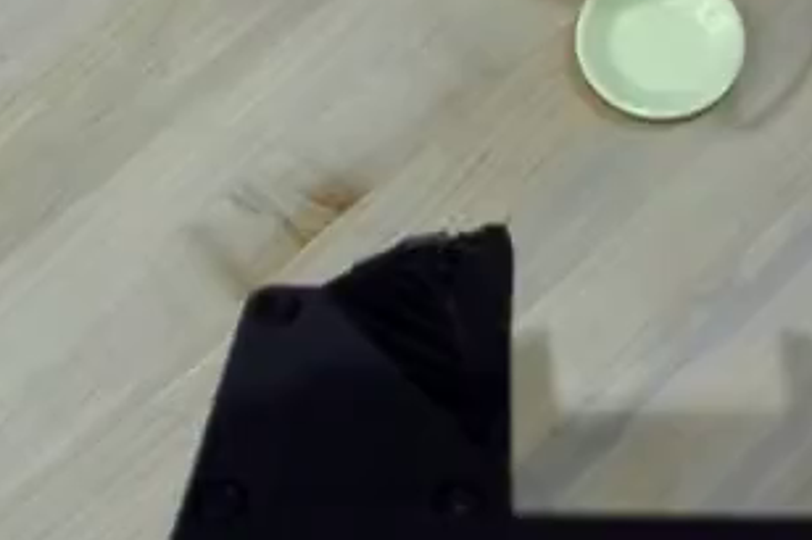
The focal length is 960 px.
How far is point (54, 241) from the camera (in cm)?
45.0
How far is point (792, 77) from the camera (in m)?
0.455
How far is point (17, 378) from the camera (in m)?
0.432
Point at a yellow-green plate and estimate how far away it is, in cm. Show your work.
Position in the image: (660, 30)
Edges: (576, 42), (744, 42)
Apparent span = 744 − 576 = 168 px
True span ≈ 7.9 cm
Depth = focal length × true span / apparent span = 960 × 7.9 / 168 = 45.1 cm
